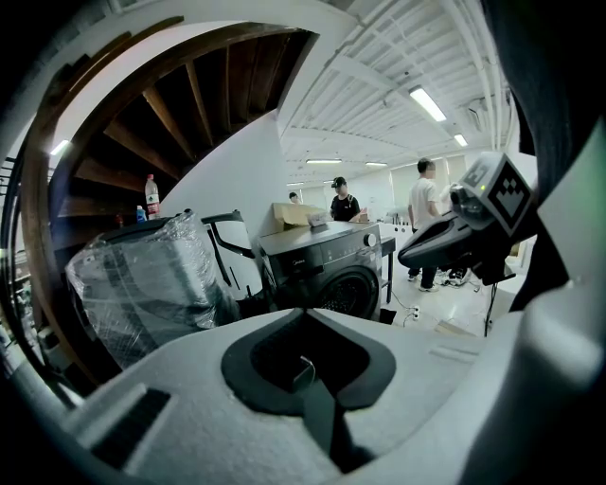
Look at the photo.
Of the spot at pixel 401,283 and the spot at pixel 176,189, the one with the larger depth is the spot at pixel 401,283.
Of the spot at pixel 277,189 and the spot at pixel 311,143, the more remote from the camera is the spot at pixel 311,143.
The spot at pixel 226,167 has a depth from the camera of 1.52 m.
In the real scene, the spot at pixel 422,188 and the spot at pixel 311,143 are separated by 2.96 m, point to point.
The picture puts the spot at pixel 422,188 at a depth of 1.34 m.
The distance of the spot at pixel 226,167 from the spot at pixel 277,189 is about 0.72 m.
The distance separating the spot at pixel 176,189 and the spot at pixel 401,283 is roughly 3.27 m.
Along the camera's viewing axis, the spot at pixel 406,166 is 4.63 m out.
